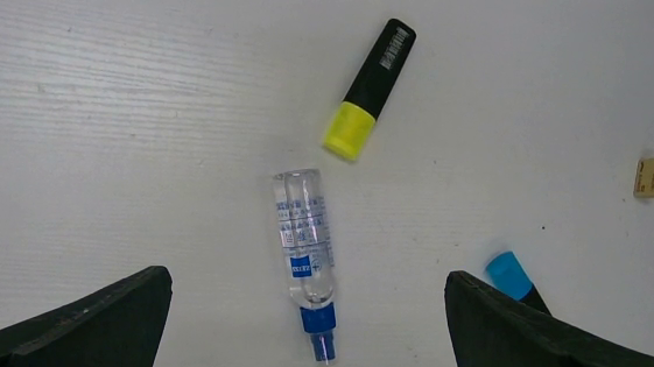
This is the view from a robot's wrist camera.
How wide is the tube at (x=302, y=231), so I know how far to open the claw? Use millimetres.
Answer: 31 millimetres.
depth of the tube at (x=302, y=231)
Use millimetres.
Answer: 288 millimetres.
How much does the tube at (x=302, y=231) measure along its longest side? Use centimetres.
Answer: 12.7 centimetres.
